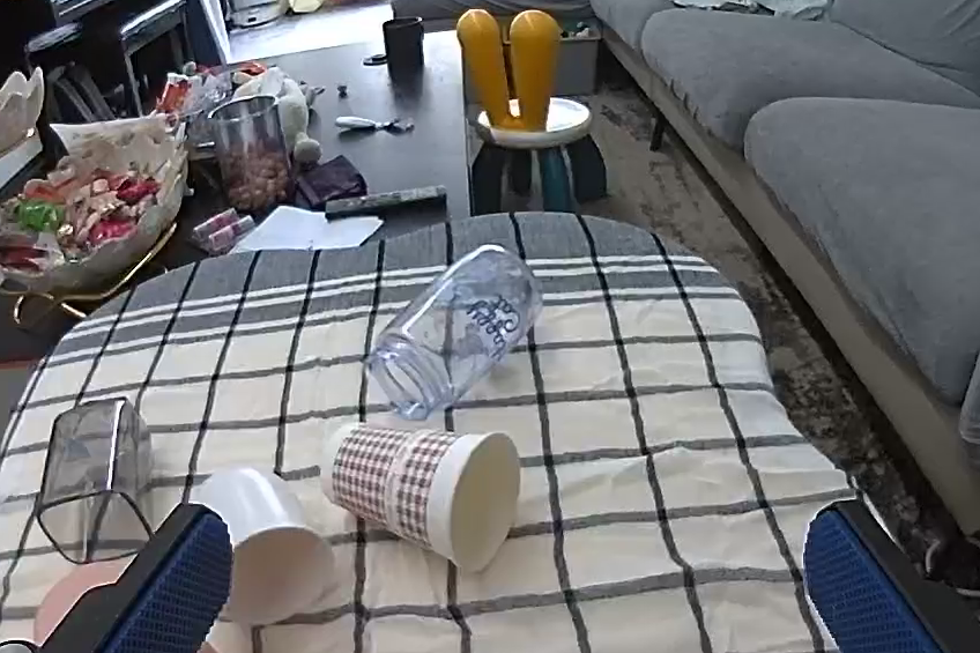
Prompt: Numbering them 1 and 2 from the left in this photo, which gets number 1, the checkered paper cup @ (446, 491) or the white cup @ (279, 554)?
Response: the white cup

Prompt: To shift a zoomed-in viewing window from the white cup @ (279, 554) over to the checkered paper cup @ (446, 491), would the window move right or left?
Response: right

